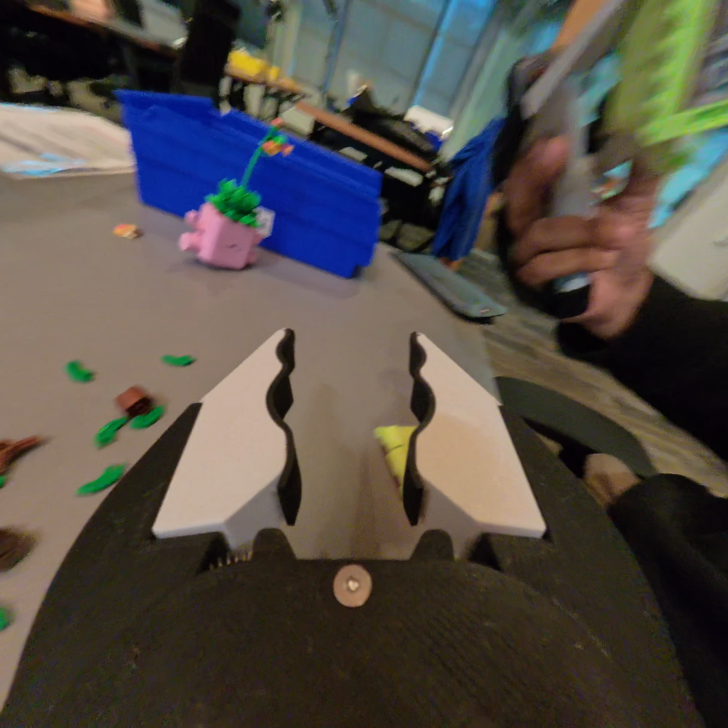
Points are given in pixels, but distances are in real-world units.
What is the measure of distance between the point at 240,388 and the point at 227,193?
0.271 metres

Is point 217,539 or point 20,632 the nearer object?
point 217,539

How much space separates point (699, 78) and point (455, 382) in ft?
0.437

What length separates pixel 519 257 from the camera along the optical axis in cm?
23.5

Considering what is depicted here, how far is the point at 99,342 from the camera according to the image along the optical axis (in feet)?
0.689

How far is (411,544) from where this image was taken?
0.185 meters

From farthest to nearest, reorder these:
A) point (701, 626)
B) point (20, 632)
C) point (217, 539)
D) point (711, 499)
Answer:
1. point (711, 499)
2. point (701, 626)
3. point (20, 632)
4. point (217, 539)

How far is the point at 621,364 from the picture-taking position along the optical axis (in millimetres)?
289

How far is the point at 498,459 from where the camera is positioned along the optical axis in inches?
3.01

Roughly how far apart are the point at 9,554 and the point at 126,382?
0.099 metres

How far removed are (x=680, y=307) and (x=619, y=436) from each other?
213 millimetres

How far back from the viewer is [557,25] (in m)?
4.180

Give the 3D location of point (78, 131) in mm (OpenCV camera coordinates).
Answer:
(-430, -349, 477)

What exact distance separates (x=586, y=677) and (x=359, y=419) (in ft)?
0.675

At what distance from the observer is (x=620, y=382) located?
1.017 feet

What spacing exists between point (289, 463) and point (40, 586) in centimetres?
12.9

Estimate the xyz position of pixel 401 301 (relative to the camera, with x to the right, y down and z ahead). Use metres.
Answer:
(0.050, -0.084, 0.440)

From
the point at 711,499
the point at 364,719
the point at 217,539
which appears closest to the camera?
the point at 364,719

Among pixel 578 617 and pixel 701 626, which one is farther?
pixel 701 626

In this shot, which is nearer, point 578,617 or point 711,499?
point 578,617

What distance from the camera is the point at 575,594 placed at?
0.174 feet

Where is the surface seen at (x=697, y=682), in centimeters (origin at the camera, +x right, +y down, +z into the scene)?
(16.2, 15.6, 15.7)

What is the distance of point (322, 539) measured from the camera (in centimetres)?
16.9
